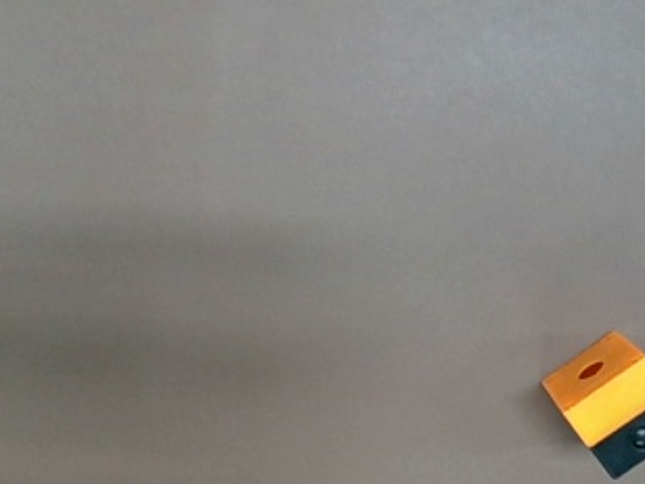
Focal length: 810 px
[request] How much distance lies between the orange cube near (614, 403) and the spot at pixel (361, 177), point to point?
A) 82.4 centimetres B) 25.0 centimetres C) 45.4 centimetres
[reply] B) 25.0 centimetres
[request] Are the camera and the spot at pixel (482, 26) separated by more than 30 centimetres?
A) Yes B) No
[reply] A) Yes
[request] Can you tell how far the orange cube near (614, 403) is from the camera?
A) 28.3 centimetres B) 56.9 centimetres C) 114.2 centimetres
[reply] B) 56.9 centimetres
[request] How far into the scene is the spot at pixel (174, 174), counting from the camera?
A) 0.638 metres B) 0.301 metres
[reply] A) 0.638 metres
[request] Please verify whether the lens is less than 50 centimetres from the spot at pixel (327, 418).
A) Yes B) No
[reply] B) No
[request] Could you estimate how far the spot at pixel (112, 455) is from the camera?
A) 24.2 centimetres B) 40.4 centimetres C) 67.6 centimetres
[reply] C) 67.6 centimetres
